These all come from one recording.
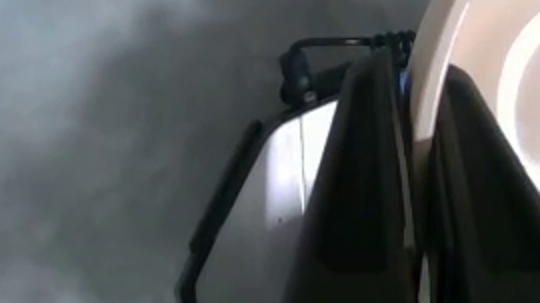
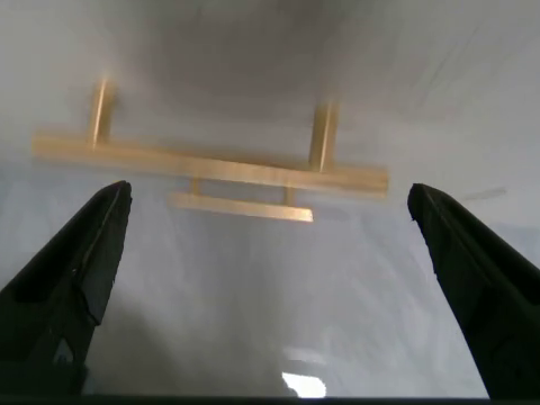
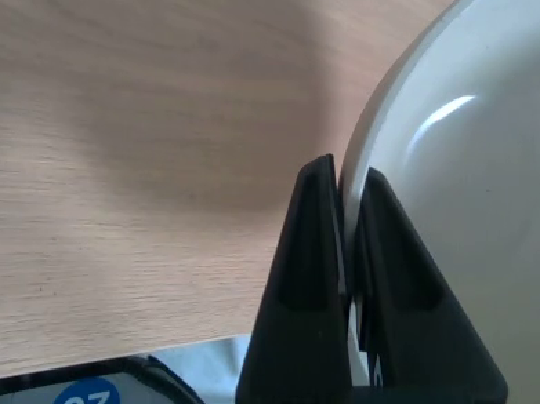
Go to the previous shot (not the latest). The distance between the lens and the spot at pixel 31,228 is 0.554 metres.
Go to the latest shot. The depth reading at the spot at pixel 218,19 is 0.164 metres.
